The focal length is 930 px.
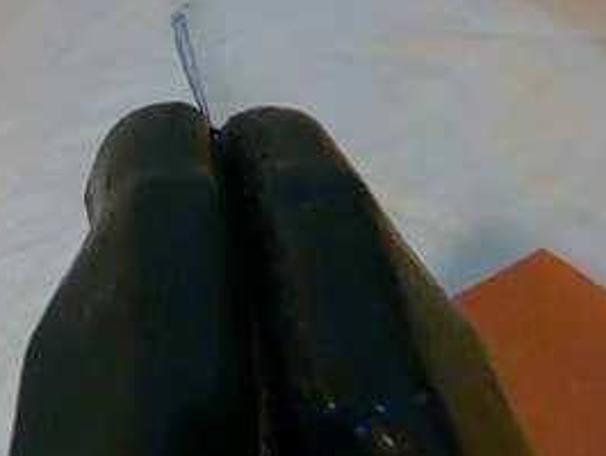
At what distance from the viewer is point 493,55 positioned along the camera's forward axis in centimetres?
43.0

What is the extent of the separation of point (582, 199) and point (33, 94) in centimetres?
41.4

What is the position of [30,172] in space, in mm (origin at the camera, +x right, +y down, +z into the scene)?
(-172, -34, 564)

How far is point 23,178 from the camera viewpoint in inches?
22.12

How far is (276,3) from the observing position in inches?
21.91

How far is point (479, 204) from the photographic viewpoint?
377mm

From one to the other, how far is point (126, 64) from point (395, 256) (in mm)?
547

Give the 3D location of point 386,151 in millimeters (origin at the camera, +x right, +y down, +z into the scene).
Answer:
(37, -35, 424)

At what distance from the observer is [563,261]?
34.1 centimetres

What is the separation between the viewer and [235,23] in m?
0.564

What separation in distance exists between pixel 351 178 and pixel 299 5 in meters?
0.477

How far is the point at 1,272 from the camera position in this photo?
506mm

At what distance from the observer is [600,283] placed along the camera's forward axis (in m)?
0.328

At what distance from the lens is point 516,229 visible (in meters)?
0.360

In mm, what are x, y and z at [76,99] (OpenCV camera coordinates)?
(-152, -86, 598)
